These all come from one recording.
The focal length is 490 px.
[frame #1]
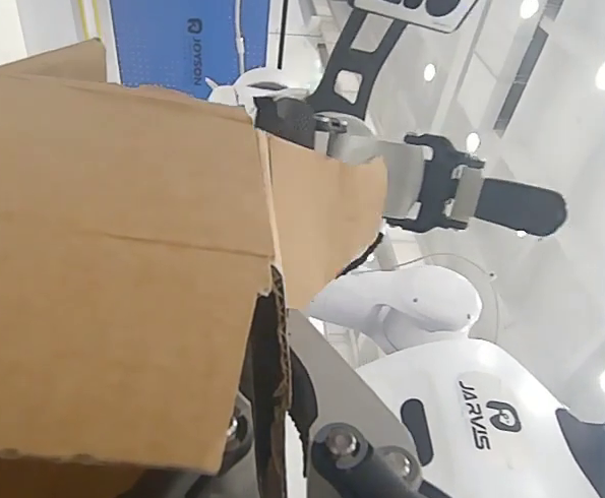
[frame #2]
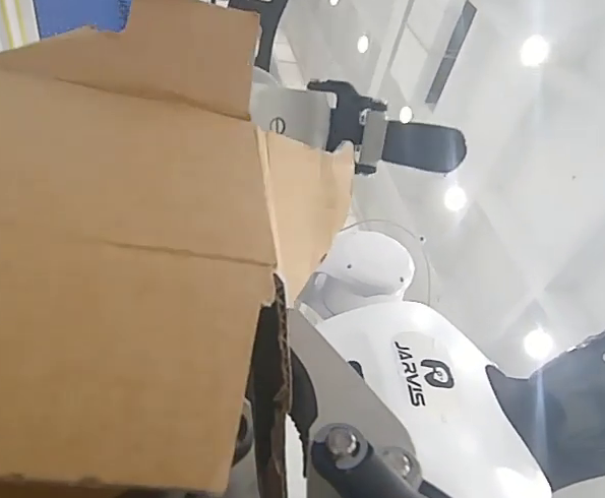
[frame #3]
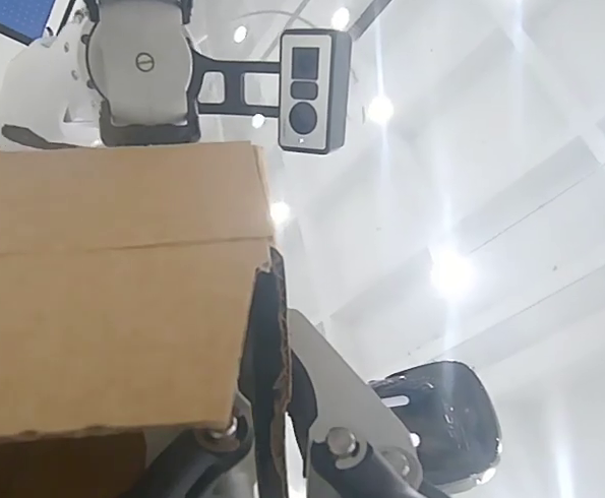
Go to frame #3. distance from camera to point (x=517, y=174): 4.61 m
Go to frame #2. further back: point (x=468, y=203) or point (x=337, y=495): point (x=468, y=203)
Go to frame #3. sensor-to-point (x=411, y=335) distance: 4.97 m
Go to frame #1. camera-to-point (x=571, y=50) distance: 5.01 m
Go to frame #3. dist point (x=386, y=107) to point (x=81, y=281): 5.56 m
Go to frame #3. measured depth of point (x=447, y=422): 0.57 m
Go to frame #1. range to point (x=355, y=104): 0.32 m
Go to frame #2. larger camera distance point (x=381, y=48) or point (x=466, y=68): point (x=381, y=48)
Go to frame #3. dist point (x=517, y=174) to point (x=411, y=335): 1.81 m
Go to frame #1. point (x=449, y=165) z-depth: 0.25 m
